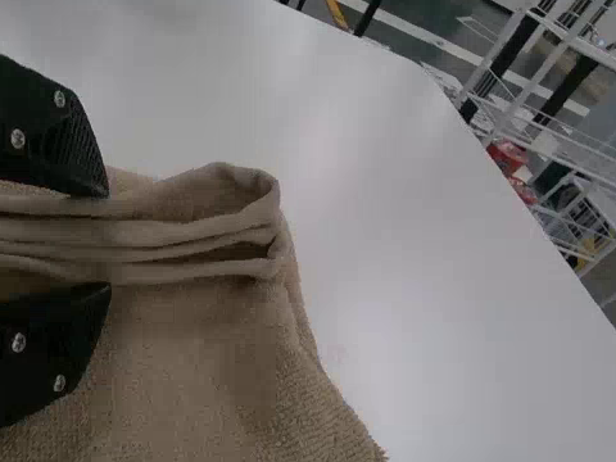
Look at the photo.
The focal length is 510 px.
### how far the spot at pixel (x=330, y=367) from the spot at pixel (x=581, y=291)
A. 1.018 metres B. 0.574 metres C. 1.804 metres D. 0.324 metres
D

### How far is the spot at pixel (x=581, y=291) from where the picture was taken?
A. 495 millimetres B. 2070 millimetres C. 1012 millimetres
A

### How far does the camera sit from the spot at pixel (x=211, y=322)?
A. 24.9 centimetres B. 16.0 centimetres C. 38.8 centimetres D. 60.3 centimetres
A

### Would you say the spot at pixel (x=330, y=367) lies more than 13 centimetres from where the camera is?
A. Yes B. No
A

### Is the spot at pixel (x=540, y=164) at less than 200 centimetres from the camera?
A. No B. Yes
A

